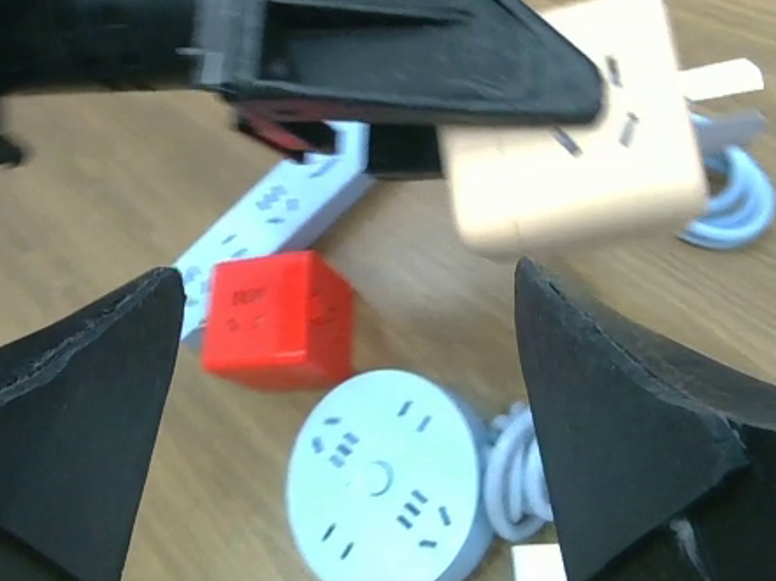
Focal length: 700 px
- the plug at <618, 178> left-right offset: 6.0 centimeters right
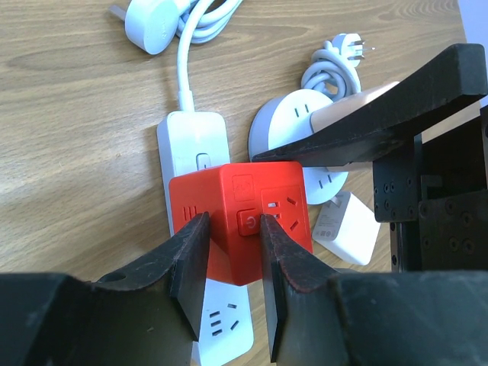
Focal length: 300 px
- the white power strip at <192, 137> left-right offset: 3.0 centimeters left
